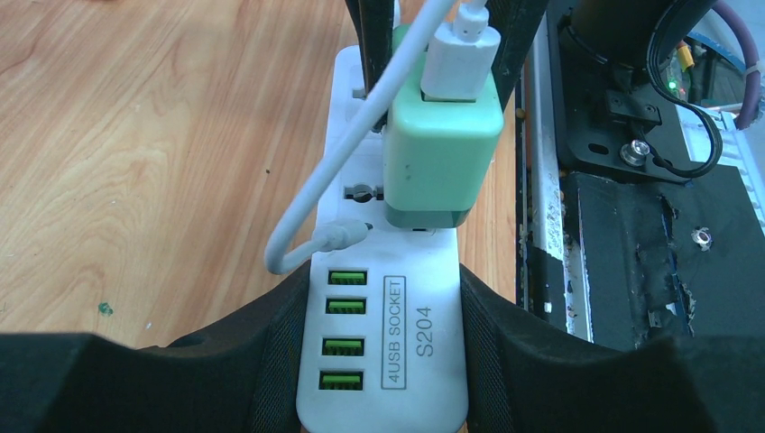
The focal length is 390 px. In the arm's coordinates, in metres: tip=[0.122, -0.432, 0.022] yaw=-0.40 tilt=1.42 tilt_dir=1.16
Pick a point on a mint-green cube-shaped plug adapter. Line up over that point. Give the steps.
Mint-green cube-shaped plug adapter: pixel (442, 153)
Going straight down, the gripper lands at: (387, 268)
Offset right in the image ~ 0.006 m
Offset up in the image ~ 0.000 m
Image right, in the arm's axes = (cos(yaw), sin(yaw)) = (cos(-0.40), sin(-0.40)) = (0.921, -0.389)
Image up, in the arm's axes = (-sin(yaw), cos(yaw)) = (0.389, 0.921)
Move = offset right * image right + offset up * image up = 0.006 * (0.921, -0.389) + 0.000 * (0.389, 0.921) = (0.006, -0.002) m
Target = tip + move = (0.122, -0.432) + (0.006, -0.002) = (0.128, -0.434) m
Distance to move = sqrt(0.006**2 + (-0.002)**2) = 0.006 m
Lined up before moving (within 0.02 m)? 0.006 < 0.02, so yes
